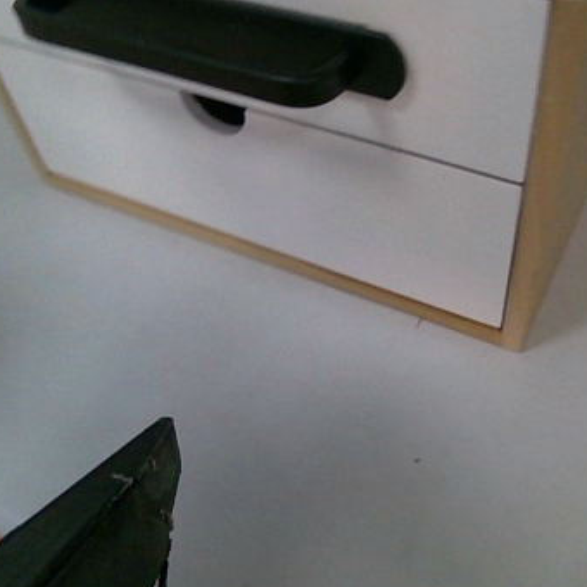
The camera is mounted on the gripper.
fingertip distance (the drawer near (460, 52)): 19 cm.
